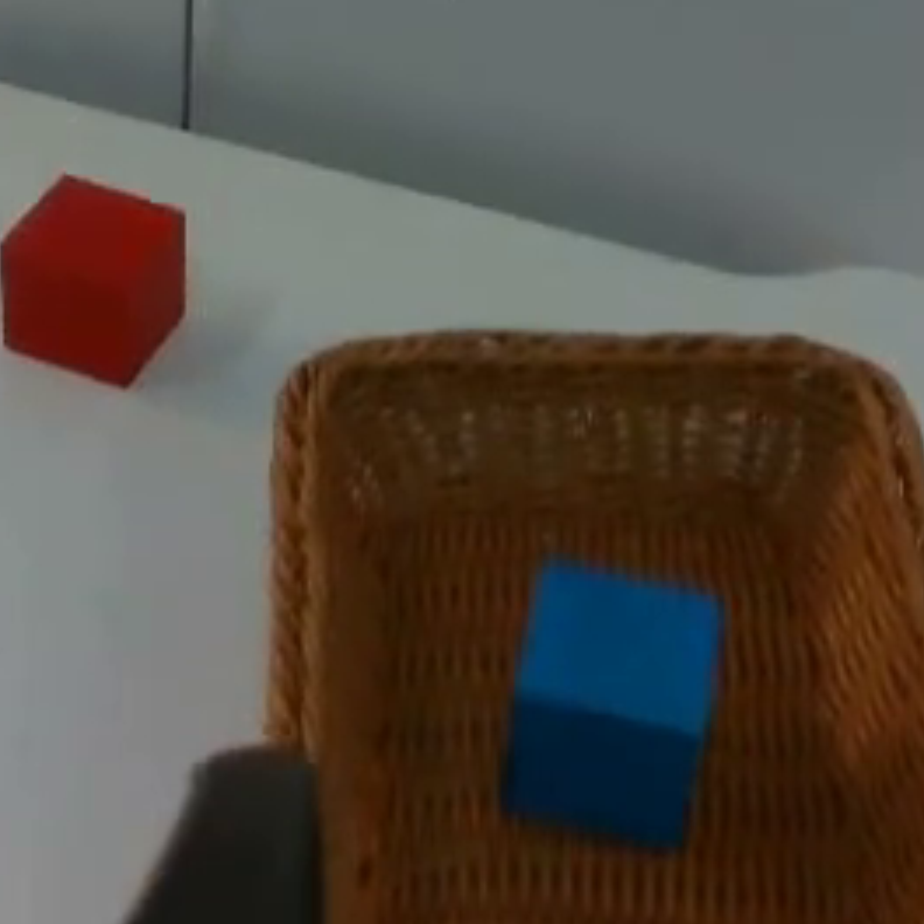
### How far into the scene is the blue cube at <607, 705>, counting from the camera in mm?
552 millimetres from the camera.

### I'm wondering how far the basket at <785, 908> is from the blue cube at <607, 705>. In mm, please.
Around 78 millimetres, point to point.

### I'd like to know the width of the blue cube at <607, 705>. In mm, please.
Somewhere near 50 millimetres.

